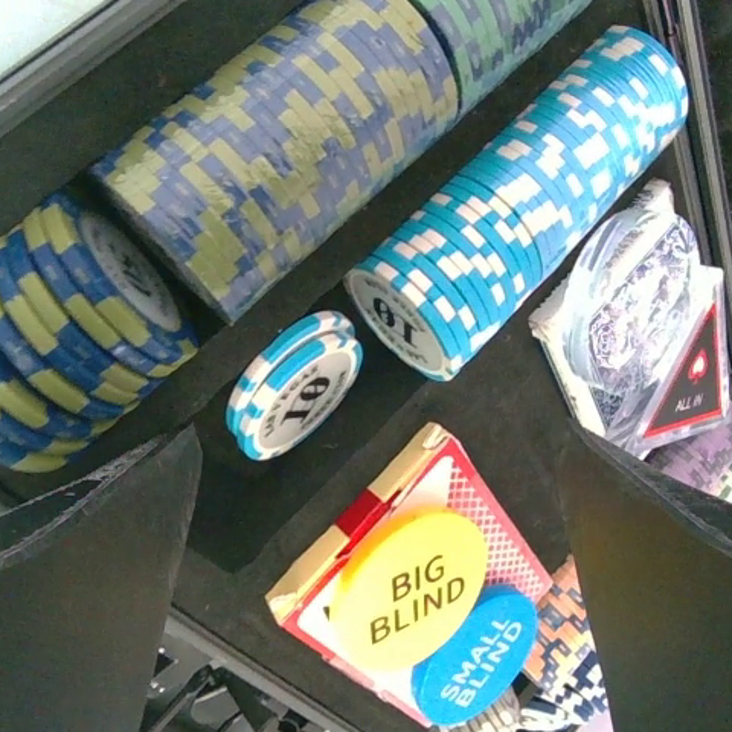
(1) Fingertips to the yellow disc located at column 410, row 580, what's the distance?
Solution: ~0.050 m
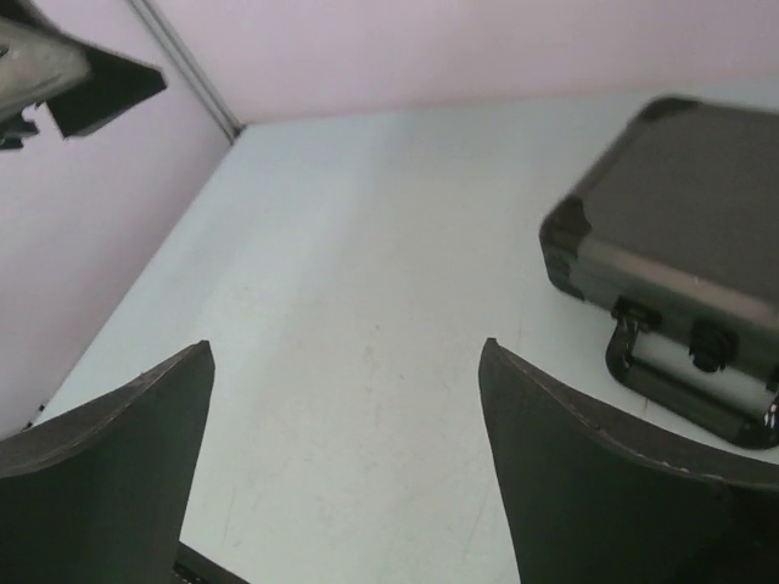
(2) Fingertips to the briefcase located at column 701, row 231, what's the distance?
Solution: ~0.392 m
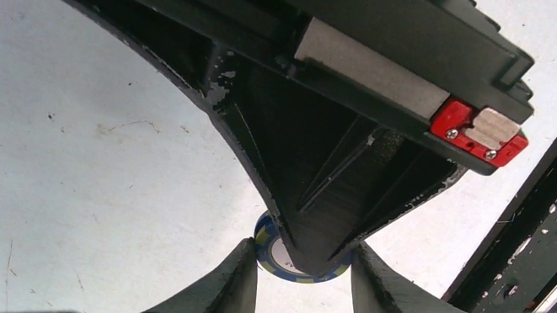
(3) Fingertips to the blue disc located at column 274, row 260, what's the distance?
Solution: ~0.014 m
